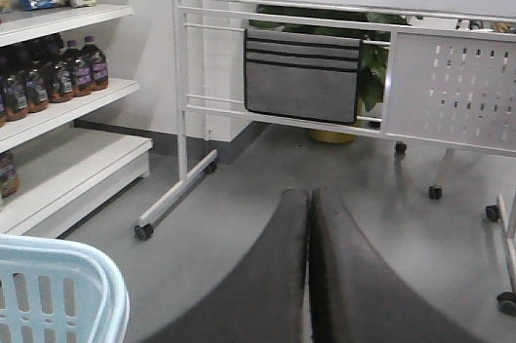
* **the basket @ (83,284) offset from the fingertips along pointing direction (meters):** 0.165
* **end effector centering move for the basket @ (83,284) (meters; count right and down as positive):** [-0.152, 0.163]
